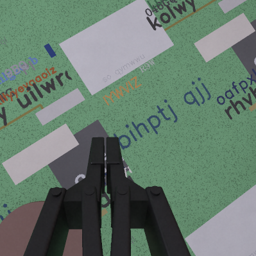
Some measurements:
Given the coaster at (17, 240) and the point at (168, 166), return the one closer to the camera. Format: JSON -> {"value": "coaster at (17, 240)"}
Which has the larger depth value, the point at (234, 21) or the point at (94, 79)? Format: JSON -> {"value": "point at (234, 21)"}
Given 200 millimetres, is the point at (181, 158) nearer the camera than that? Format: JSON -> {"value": false}
